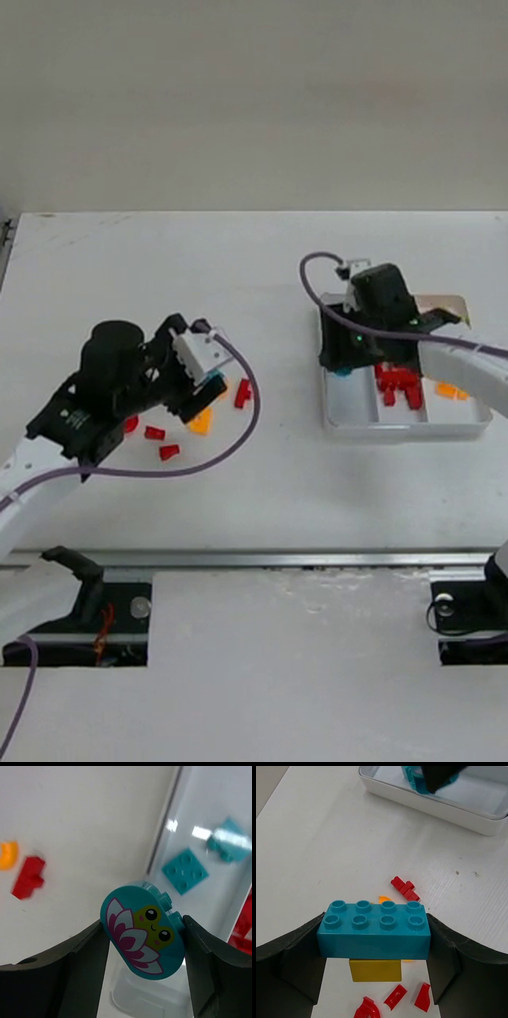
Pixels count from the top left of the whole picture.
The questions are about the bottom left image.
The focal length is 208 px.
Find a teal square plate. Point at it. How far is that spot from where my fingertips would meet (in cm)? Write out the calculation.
Where the fingertips would meet: at (146, 920), depth: about 14.9 cm
Teal square plate: at (184, 870), depth: about 18.1 cm
Forward = object depth - fingertip depth = 18.1 - 14.9 = 3.2 cm
Right of the fingertips: about 3.2 cm
Down from the fingertips: about -3.9 cm
Straight-line distance = sqrt(forward^2 + right^2 + down^2) = sqrt(3.2^2 + 3.2^2 + (-3.9)^2) = 6.0 cm
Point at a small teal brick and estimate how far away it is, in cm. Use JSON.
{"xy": [230, 842], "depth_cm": 16.1}
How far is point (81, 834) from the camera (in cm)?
22.3
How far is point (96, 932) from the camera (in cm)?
11.2
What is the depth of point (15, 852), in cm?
24.0
